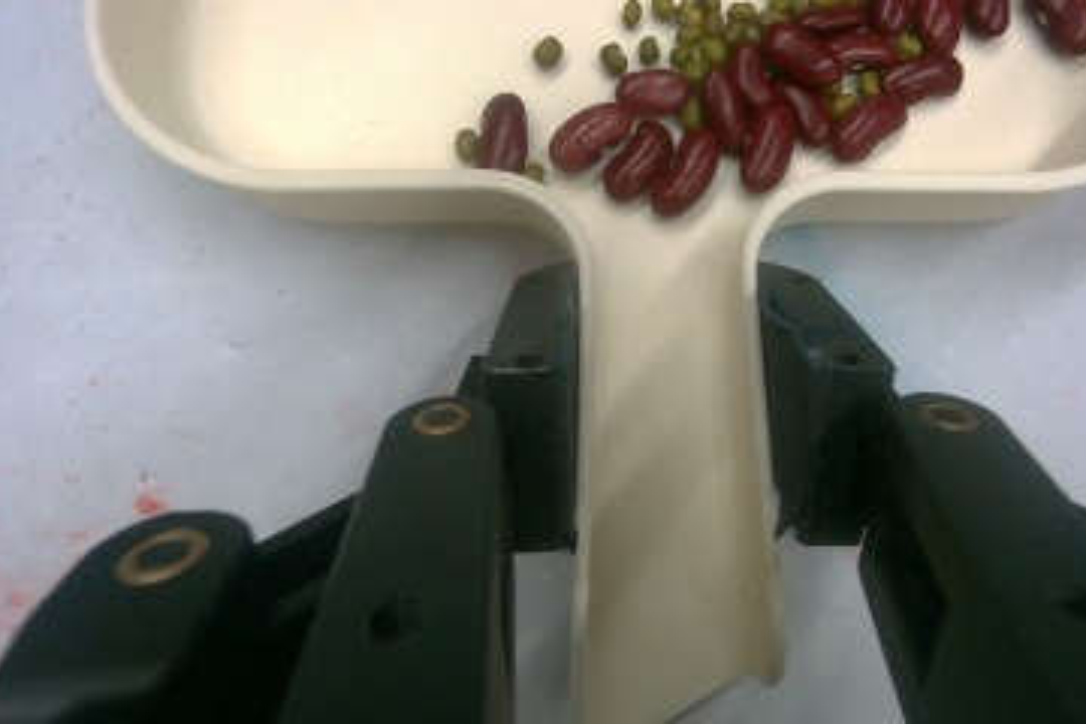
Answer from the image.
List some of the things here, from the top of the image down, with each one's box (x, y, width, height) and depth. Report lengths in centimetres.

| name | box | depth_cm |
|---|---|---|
| red kidney bean | [760, 21, 85, 66] | 11.3 |
| red kidney bean | [824, 33, 78, 36] | 11.7 |
| red kidney bean | [730, 42, 45, 67] | 11.4 |
| red kidney bean | [881, 51, 81, 55] | 11.8 |
| red kidney bean | [700, 66, 48, 88] | 11.3 |
| red kidney bean | [615, 69, 76, 49] | 11.3 |
| red kidney bean | [775, 78, 55, 70] | 11.5 |
| red kidney bean | [477, 94, 51, 78] | 11.0 |
| red kidney bean | [830, 94, 78, 69] | 11.3 |
| red kidney bean | [549, 103, 85, 69] | 11.0 |
| red kidney bean | [739, 103, 54, 90] | 11.1 |
| red kidney bean | [603, 121, 70, 81] | 11.1 |
| red kidney bean | [652, 127, 69, 90] | 11.0 |

